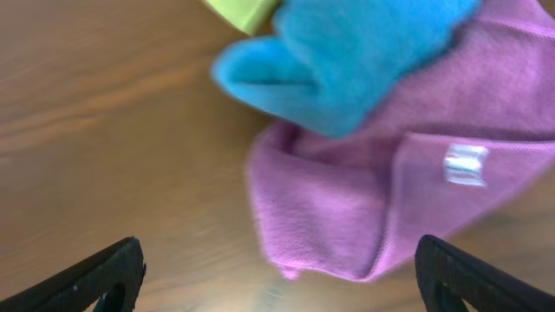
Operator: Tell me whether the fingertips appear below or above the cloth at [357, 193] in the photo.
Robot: below
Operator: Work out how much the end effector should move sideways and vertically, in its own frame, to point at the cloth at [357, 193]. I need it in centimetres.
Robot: right by 6.2 cm, down by 4.4 cm
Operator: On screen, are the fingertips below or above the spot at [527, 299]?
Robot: above
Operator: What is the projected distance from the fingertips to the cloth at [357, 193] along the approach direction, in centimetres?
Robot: 11.0 cm
